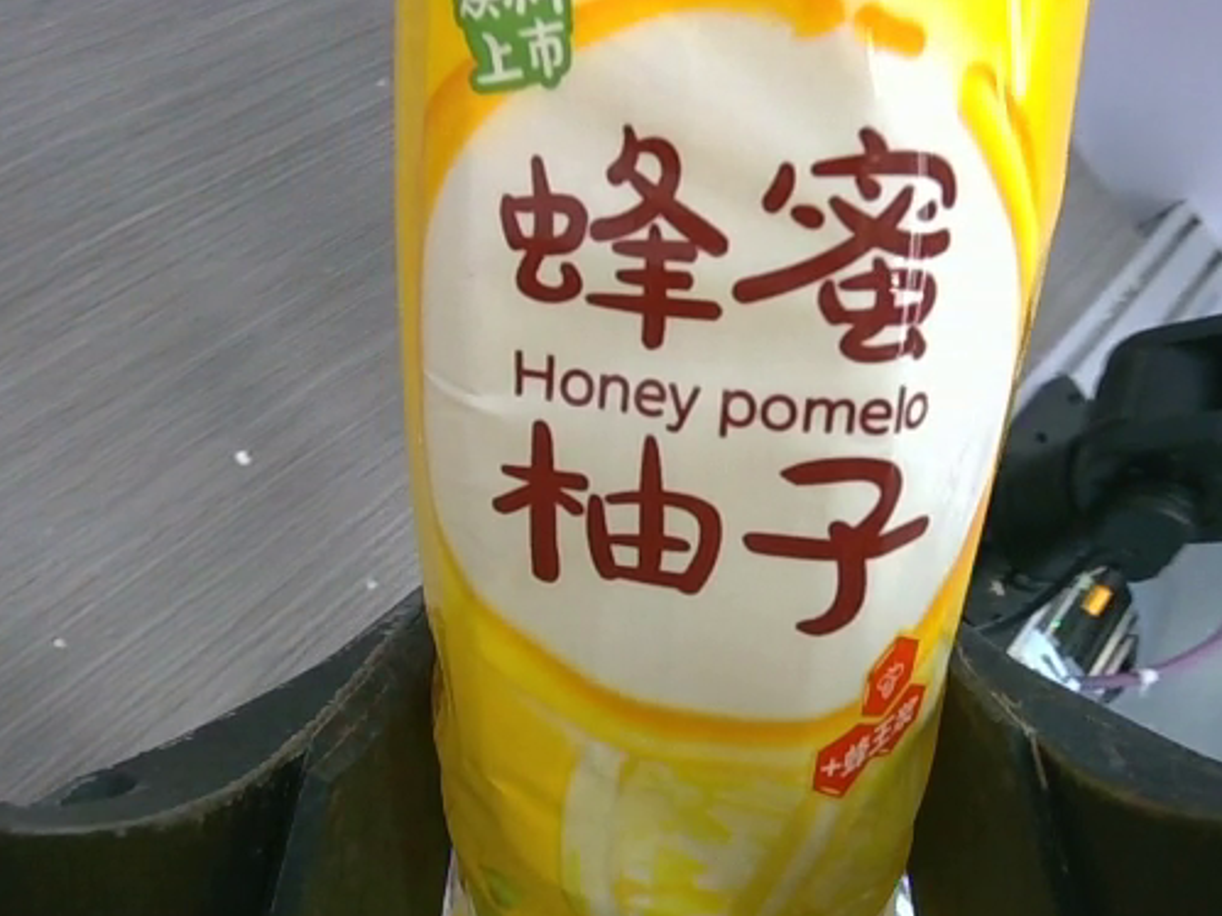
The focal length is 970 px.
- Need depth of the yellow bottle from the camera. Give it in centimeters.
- Approximately 7.4 centimeters.
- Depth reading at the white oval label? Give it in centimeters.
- Approximately 7.1 centimeters.
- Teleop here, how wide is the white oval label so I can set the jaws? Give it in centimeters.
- Approximately 4.7 centimeters.
